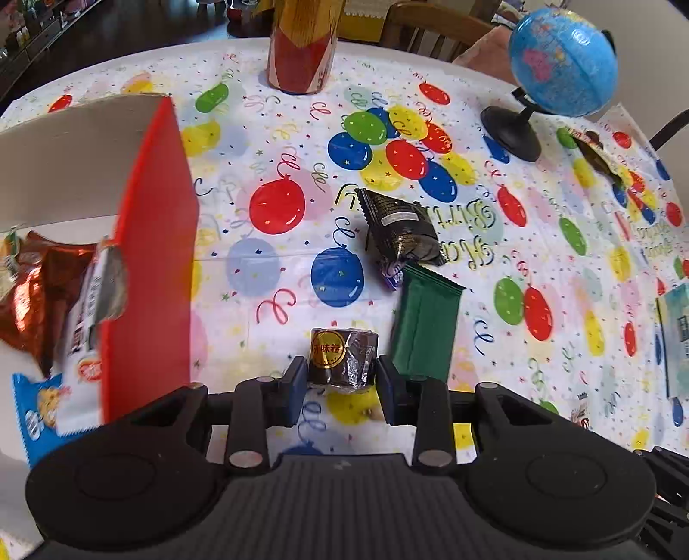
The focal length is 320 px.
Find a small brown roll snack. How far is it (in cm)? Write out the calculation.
Pixel: (343, 359)
Endpoints: (339, 389), (345, 328)
Apparent size = √((345 − 339)² + (389 − 328)²) = 61 px
Physical size ≈ 2.7 cm
Depth = focal length × physical size ÷ apparent size = 320 × 2.7 ÷ 61 = 14.2 cm
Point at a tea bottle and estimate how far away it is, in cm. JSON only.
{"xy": [302, 48], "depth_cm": 24.5}
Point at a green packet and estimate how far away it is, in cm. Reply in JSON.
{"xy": [423, 328], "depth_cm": 21.3}
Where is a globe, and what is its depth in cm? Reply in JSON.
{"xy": [560, 59], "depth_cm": 20.0}
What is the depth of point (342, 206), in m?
0.25
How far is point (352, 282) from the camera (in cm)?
22.9
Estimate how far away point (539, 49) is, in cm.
21.2
